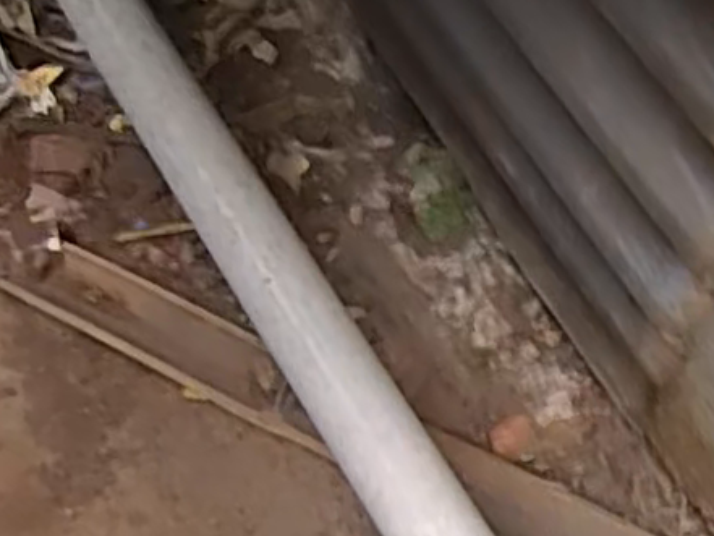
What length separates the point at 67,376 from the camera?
0.786 metres

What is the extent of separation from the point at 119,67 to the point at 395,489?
30.9 centimetres

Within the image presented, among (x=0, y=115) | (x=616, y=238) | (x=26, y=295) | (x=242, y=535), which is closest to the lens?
(x=616, y=238)

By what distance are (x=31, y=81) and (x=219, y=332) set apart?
0.291 meters

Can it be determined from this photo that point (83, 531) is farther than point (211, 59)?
No

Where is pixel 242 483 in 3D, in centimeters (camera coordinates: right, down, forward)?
(-7.6, 14.4, 73.7)

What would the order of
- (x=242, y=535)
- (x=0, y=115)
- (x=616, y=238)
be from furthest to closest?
(x=0, y=115) → (x=242, y=535) → (x=616, y=238)

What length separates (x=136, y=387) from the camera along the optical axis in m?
0.770

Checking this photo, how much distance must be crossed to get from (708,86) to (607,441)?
331 millimetres

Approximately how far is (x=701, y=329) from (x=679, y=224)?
0.231 feet

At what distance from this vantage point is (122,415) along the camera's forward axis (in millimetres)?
765

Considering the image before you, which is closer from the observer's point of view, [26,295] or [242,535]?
[242,535]

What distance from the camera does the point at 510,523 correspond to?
68.9 centimetres

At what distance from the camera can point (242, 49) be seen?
2.797 ft

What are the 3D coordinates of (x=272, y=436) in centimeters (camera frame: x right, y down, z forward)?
(-5.6, 11.3, 74.4)

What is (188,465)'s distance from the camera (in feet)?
2.447

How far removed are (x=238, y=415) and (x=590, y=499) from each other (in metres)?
0.240

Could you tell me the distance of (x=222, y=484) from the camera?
0.739 metres

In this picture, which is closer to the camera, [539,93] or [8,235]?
[539,93]

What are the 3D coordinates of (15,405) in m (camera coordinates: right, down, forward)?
(-0.237, 0.096, 0.779)

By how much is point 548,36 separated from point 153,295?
0.370 m

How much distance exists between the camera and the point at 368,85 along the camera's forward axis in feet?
2.844

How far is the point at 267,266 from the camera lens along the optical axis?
0.609m
